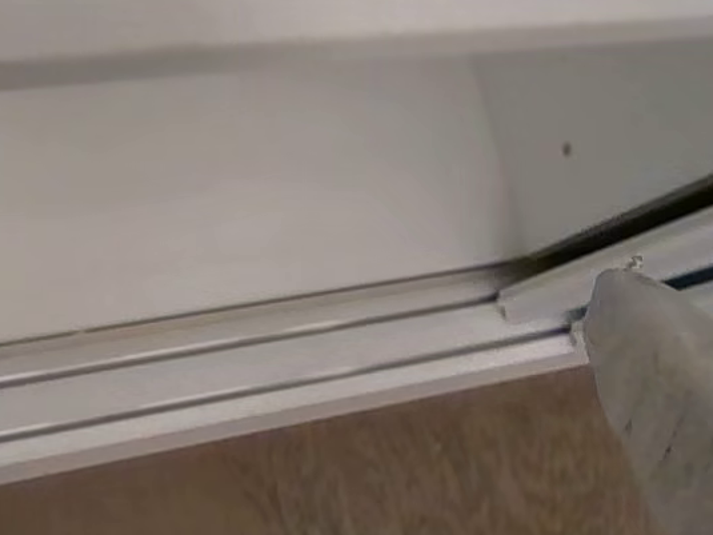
Operator: Estimate how far from the lens the spot at pixel x=560, y=492 is.
Robot: 88.5 centimetres
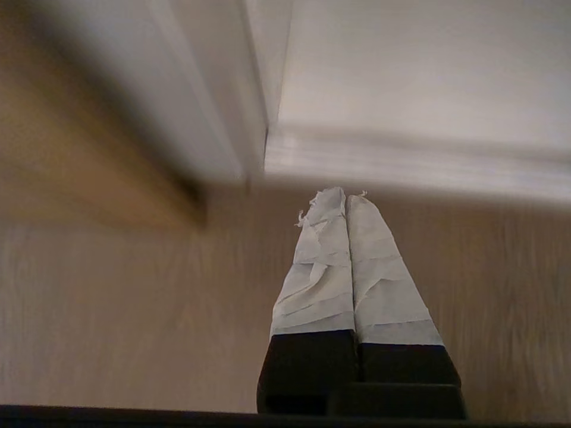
Operator: Estimate how far from the lens the spot at pixel x=239, y=125 is.
Robot: 58.0 centimetres
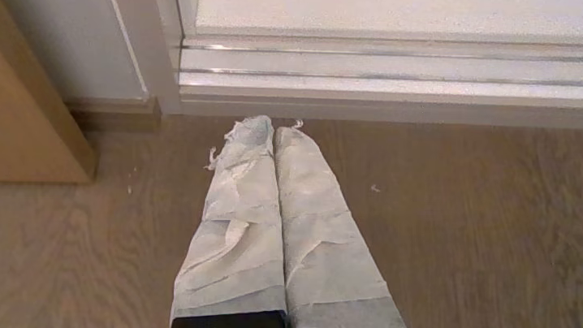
Operator: Estimate how far from the lens the spot at pixel x=147, y=209 is.
Robot: 68.9 centimetres
